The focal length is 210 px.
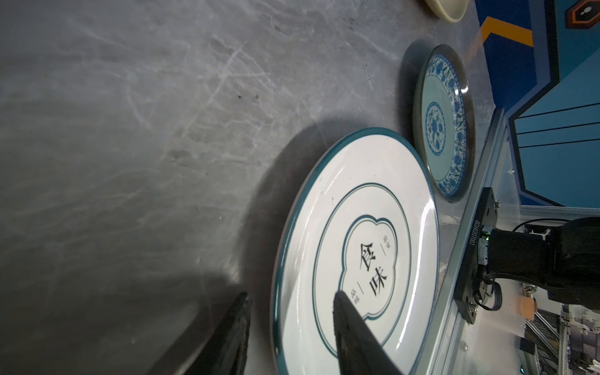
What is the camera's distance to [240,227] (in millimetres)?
102

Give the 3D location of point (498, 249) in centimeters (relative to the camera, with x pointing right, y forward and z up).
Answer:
(28.3, 28.8, -8.4)

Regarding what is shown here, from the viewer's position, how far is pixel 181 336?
0.087m

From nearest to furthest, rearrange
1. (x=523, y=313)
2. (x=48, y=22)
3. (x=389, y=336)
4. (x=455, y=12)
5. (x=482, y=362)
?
(x=48, y=22)
(x=389, y=336)
(x=455, y=12)
(x=482, y=362)
(x=523, y=313)

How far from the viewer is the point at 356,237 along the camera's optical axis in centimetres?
14.5

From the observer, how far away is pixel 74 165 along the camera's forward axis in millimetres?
69

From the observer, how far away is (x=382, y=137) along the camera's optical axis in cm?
14.3

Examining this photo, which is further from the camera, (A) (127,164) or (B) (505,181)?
(B) (505,181)

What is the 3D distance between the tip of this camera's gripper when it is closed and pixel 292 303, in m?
0.014

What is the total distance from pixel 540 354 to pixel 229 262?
92.8 cm

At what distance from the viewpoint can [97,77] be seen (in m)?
0.073

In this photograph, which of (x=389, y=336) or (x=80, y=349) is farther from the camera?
(x=389, y=336)

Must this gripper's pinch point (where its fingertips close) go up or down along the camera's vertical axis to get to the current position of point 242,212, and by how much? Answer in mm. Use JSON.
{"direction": "up", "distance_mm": 38}

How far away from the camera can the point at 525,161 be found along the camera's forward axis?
0.491 metres

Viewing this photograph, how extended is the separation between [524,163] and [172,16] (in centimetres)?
72.3

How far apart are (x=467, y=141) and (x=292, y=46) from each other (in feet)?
0.875

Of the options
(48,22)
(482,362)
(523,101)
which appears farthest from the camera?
(523,101)

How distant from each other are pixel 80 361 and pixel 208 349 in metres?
0.047

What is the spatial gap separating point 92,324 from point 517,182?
78.6 centimetres

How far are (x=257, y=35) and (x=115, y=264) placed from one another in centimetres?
11.4

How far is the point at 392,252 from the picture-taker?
0.172m

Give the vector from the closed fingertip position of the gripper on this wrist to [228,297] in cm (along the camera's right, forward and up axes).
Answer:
(-2.9, 0.5, 0.1)

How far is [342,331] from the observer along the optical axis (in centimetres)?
8.2

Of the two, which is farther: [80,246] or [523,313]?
[523,313]

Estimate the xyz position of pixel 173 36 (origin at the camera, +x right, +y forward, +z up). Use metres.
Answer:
(-0.049, 0.086, 0.057)

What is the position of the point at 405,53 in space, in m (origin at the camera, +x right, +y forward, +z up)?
(0.107, 0.200, 0.116)

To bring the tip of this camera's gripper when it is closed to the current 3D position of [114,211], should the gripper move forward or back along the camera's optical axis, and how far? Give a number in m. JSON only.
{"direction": "back", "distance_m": 0.019}
